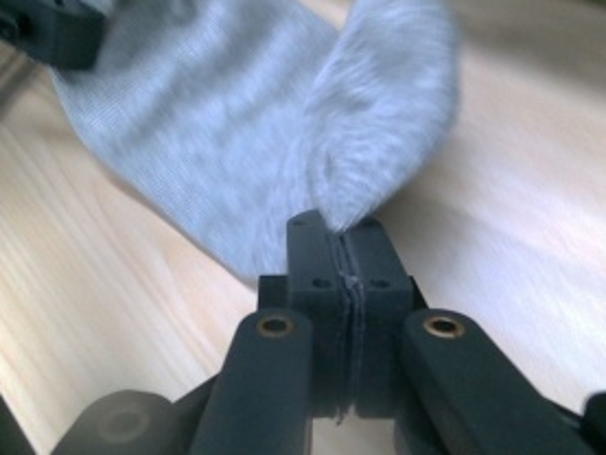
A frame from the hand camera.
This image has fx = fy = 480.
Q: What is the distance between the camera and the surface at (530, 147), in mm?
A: Approx. 124 mm.
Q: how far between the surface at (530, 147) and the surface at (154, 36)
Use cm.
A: Approx. 11.7 cm.
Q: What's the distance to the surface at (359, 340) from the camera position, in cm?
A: Approx. 7.6 cm.
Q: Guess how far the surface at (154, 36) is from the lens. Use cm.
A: Approx. 15.0 cm.
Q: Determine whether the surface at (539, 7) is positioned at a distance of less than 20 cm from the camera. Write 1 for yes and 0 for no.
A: 1
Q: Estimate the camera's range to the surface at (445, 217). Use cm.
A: Approx. 12.5 cm.
